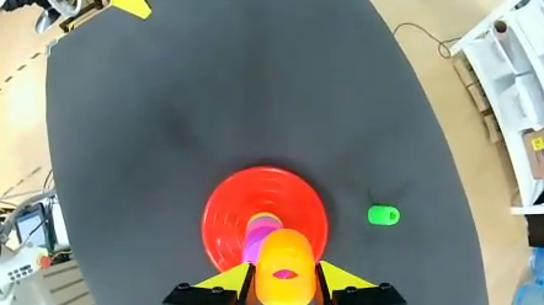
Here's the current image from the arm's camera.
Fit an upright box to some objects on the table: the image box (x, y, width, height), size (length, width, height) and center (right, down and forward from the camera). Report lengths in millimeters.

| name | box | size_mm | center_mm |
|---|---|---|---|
| green plastic cup | [368, 205, 32, 21] | [27, 27, 50] | [153, 85, 333] |

